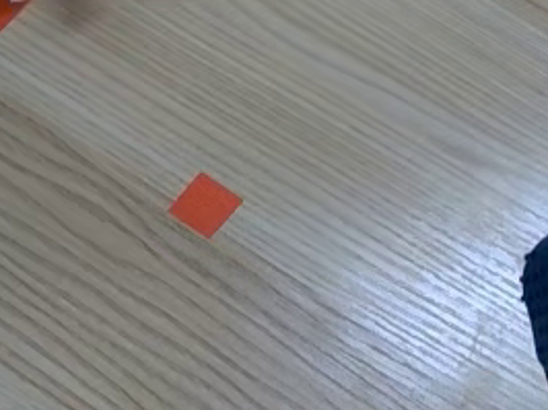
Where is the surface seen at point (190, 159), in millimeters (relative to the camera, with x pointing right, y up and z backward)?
(-32, 17, -309)

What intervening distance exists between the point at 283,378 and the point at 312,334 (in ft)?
0.06

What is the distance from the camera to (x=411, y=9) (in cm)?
34.8

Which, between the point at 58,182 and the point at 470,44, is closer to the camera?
the point at 58,182

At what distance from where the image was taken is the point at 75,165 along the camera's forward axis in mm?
303

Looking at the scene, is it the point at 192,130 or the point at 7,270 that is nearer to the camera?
the point at 7,270

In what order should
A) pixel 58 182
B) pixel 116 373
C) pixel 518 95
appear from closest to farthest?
pixel 116 373 < pixel 58 182 < pixel 518 95

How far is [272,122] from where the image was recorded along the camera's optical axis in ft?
1.05

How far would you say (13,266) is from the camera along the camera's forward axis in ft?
0.93

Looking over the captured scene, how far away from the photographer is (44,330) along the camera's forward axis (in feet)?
0.91

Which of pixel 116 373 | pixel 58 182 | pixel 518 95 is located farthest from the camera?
pixel 518 95

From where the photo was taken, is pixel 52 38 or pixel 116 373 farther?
pixel 52 38

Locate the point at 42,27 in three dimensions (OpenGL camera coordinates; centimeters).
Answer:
(-9.3, 7.1, -32.6)

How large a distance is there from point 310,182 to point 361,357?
0.230 feet

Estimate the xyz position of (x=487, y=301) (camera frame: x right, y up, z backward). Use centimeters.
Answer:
(7.9, -3.6, -29.7)

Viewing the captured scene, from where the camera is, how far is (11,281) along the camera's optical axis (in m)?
0.28

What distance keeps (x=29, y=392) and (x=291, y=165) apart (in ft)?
0.41

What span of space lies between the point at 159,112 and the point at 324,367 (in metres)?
0.12

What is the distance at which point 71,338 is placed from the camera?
277 mm

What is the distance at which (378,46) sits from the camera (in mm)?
339

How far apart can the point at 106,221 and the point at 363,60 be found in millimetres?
124

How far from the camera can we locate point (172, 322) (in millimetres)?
283
